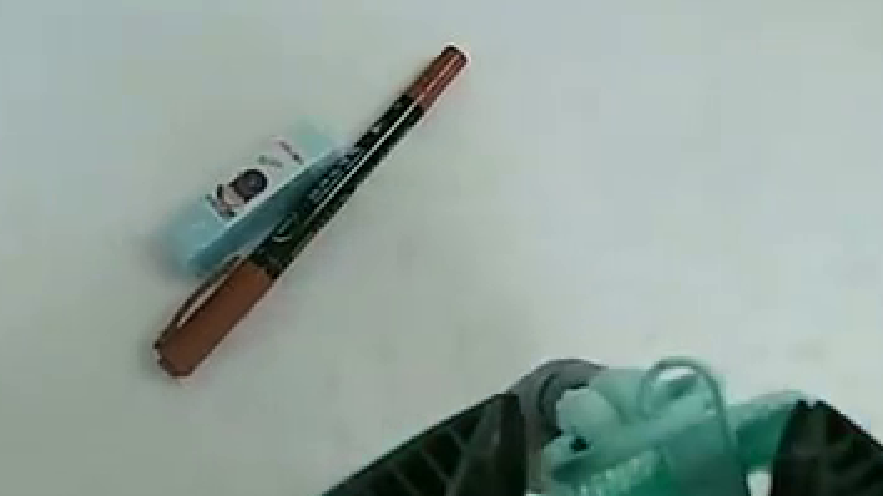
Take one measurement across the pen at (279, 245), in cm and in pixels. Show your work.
Real size: about 14.1 cm
Edge pixels: (160, 365), (466, 60)
Apparent size = sqrt((466 - 160)^2 + (365 - 60)^2) = 432 px
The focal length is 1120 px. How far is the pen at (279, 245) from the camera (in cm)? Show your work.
Distance = focal length * real size / apparent size = 1120 * 14.1 / 432 = 36.6 cm
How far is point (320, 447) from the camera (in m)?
0.341
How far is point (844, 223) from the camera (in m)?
0.378
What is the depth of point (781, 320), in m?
0.364
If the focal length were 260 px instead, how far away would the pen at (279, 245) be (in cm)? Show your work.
Distance = focal length * real size / apparent size = 260 * 14.1 / 432 = 8.5 cm
